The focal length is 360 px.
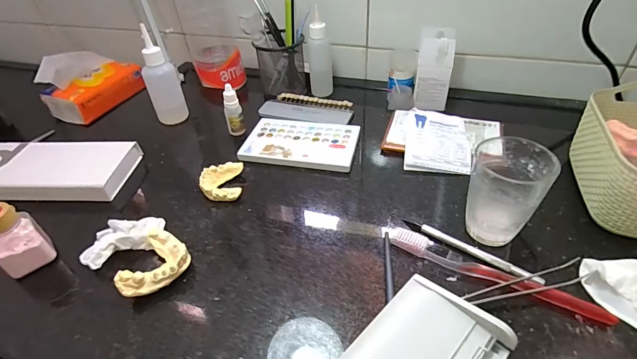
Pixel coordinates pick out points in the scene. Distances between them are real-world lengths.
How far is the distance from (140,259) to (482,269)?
1.118 ft

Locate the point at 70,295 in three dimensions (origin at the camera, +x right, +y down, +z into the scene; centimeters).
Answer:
(-23.8, 11.1, 34.1)

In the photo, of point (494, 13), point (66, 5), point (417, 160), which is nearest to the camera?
point (417, 160)

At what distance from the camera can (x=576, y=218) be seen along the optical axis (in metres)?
0.379

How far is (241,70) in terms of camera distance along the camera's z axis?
67.2 cm

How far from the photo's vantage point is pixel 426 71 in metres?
0.552

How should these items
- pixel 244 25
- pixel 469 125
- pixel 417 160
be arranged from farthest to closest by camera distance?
pixel 244 25
pixel 469 125
pixel 417 160

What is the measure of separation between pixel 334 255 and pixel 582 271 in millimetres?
227

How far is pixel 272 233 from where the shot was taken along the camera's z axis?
0.385 m

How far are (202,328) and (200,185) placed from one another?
6.96 inches

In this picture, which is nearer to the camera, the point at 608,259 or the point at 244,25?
the point at 608,259

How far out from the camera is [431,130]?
48.0cm

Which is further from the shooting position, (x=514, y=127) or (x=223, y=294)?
(x=514, y=127)

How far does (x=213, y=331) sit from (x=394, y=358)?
0.607ft

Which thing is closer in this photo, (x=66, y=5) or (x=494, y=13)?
(x=494, y=13)

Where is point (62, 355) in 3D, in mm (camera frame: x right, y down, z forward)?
(-216, 148, 300)

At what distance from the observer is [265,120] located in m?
0.542

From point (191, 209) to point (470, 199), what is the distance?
308mm

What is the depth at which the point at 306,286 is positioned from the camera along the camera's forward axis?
0.335 metres

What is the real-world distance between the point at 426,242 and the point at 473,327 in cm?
16.7

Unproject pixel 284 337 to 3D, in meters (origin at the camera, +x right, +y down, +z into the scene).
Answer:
(-0.029, 0.133, 0.301)

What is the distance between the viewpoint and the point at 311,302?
0.324 metres

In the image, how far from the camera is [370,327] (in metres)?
0.193
